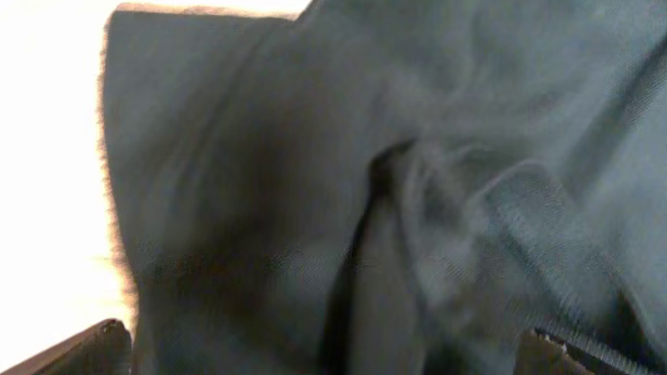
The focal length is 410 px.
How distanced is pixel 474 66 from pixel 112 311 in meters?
0.165

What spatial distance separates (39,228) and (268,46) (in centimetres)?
11.1

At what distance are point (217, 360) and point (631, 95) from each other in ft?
0.605

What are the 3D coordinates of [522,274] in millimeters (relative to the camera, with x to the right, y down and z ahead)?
(70, 32, 151)

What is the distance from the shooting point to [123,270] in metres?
0.154

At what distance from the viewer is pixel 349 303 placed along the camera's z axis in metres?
0.155

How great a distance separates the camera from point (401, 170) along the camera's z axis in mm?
149

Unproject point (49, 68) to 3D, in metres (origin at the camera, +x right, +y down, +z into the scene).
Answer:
(-0.104, -0.044, 0.146)

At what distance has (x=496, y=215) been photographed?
0.490ft

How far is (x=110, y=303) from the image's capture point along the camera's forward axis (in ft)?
0.508

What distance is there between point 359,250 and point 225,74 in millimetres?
81

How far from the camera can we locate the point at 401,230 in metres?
0.150

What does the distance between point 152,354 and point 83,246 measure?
0.050 meters

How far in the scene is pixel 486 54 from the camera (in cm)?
14.7

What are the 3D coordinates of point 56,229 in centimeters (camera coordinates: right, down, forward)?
(-10.6, 1.6, 15.2)

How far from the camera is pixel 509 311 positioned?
0.152 metres

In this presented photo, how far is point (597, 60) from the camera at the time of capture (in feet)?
0.485

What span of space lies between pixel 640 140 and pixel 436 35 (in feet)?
0.277
